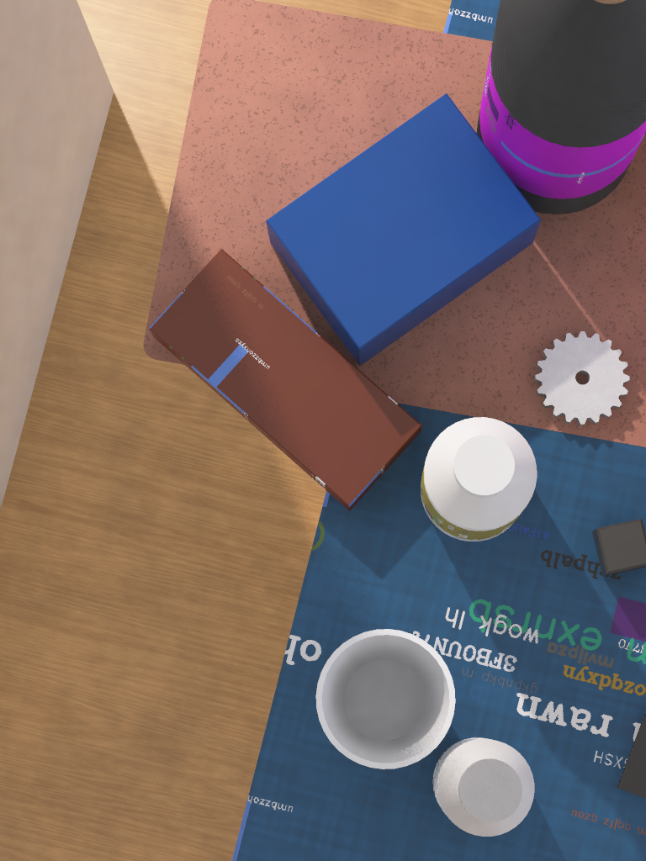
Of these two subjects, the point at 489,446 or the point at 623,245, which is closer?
the point at 489,446

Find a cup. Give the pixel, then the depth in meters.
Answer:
(385, 699), 1.273 meters

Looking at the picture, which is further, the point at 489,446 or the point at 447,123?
the point at 447,123

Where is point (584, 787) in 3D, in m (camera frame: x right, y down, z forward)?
(0.140, 0.192, 1.269)

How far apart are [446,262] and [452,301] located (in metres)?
0.06

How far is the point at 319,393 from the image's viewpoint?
1268mm

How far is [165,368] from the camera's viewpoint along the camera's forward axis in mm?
2042

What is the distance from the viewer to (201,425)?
6.679 feet

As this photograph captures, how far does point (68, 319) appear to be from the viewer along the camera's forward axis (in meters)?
2.05

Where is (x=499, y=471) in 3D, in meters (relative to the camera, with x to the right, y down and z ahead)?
(0.087, 0.020, 1.165)

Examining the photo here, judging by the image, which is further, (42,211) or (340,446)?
(42,211)

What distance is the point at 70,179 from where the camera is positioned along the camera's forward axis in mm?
1969

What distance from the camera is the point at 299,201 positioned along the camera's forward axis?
1.25 metres

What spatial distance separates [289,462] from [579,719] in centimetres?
78.6

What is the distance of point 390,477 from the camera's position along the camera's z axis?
1291 mm

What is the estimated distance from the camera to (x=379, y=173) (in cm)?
124.8

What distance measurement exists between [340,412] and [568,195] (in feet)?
0.55

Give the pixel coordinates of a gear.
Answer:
(577, 394)

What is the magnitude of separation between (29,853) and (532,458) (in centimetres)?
93.4
